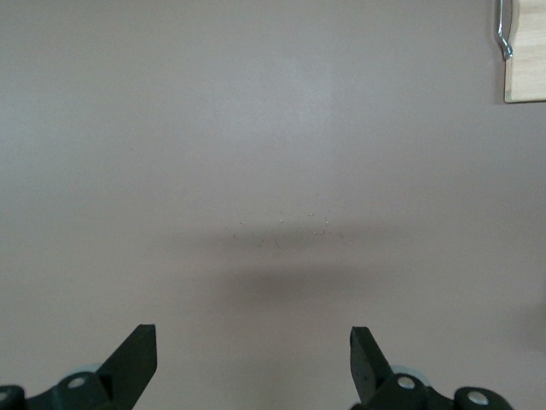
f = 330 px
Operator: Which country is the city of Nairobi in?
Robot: Nairobi is in Kenya.
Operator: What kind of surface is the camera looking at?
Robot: A plain, smooth greyish surface.
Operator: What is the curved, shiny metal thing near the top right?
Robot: It looks like a metal handle attached to a pale wooden piece.
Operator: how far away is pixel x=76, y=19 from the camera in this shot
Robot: 49.5 centimeters
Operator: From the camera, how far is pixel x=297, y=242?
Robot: 53.1 centimeters
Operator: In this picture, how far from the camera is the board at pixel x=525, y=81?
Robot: 46.4 centimeters
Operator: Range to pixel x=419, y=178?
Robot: 50.5 centimeters
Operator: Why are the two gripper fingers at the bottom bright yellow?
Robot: They aren't yellow; they're black.
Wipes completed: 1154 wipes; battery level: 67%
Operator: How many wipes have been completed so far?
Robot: 1154 wipes have been completed so far.
